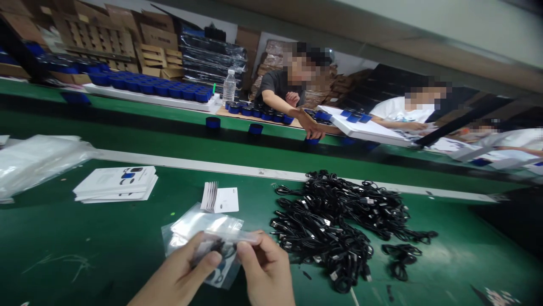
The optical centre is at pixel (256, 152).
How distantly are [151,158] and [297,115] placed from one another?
0.552 meters

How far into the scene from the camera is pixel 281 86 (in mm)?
818

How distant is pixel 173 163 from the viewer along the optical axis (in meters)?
0.370

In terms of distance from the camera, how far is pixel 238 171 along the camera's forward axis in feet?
1.288

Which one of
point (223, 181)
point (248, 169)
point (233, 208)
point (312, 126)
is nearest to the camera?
point (233, 208)

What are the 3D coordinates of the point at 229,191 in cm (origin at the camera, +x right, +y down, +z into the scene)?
(-6.7, 12.8, 33.1)

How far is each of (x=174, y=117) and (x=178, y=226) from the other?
0.542 m

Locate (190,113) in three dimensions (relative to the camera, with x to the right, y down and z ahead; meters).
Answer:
(-0.331, -0.259, 0.665)

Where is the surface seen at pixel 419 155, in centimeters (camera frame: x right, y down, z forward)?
(114.7, 2.1, 92.5)

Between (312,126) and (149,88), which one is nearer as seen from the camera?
(312,126)

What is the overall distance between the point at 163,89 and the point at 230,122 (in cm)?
35.2

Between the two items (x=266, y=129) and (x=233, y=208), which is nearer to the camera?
(x=233, y=208)

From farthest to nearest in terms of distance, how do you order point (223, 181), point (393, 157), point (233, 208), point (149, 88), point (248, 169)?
point (393, 157), point (149, 88), point (248, 169), point (223, 181), point (233, 208)

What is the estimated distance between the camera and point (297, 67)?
2.327 ft

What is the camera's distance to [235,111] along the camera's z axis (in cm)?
72.1

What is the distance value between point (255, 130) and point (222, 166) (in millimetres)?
283

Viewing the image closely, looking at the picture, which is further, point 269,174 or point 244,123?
point 244,123

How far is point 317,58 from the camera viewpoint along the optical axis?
25.97 inches

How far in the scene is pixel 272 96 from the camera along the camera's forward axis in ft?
2.034

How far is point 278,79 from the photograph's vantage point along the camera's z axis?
2.531ft

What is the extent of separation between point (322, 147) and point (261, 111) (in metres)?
0.417

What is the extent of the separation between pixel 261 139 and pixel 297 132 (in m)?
0.227

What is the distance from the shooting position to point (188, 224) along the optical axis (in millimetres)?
260
